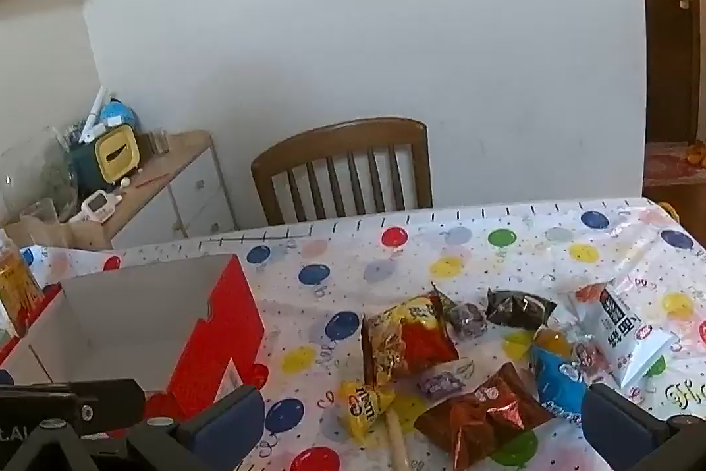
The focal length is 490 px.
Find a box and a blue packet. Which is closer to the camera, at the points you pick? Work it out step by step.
Box: pixel (149, 309), depth ~ 53.8 cm
Blue packet: pixel (558, 381), depth ~ 36.7 cm
Compare the depths: 36.7 < 53.8
Answer: blue packet
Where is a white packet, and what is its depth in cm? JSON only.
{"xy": [631, 345], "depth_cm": 41.9}
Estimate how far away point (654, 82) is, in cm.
268.0
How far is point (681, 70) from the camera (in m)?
2.631
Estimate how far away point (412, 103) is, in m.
1.294
